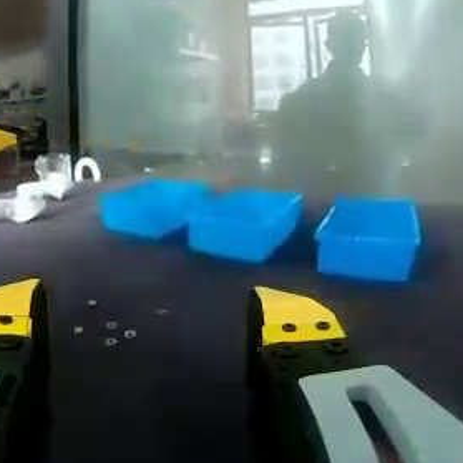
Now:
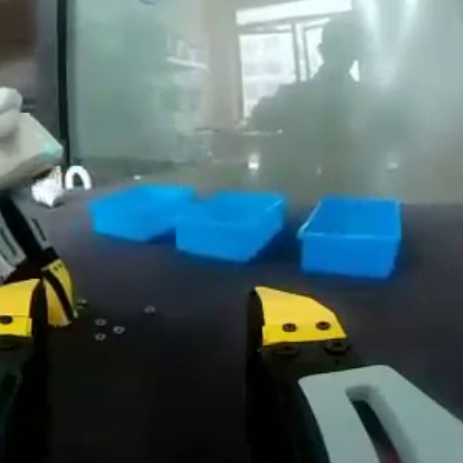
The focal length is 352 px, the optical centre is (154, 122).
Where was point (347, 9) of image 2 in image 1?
[359, 3]
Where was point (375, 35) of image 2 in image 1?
[388, 31]
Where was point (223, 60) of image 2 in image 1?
[234, 52]
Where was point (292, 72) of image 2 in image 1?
[303, 65]
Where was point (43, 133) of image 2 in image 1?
moved
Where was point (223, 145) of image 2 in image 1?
[233, 138]
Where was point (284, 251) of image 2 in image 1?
[299, 252]
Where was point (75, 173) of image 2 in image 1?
[84, 165]
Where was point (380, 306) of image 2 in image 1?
[395, 310]
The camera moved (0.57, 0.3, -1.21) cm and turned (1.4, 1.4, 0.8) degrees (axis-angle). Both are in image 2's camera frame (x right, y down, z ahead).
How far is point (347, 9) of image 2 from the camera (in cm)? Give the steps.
In image 1: (359, 3)
Lens distortion: too large to triangulate
Depth by eye ≈ 58.7 cm
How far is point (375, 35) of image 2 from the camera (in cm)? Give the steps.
In image 1: (388, 31)
Lens distortion: too large to triangulate
Depth by eye ≈ 55.8 cm
